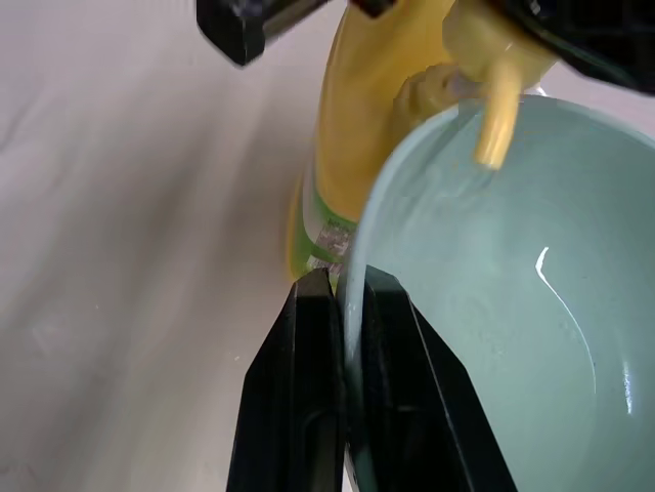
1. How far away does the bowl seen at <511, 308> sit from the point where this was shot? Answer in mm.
133 mm.
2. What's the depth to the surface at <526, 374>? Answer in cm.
13.1 cm.
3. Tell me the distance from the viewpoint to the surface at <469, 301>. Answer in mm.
130 mm.
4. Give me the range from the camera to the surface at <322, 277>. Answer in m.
0.080 m.
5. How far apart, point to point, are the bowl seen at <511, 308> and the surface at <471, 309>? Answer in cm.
1.5 cm.
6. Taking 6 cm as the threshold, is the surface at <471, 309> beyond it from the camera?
Yes.
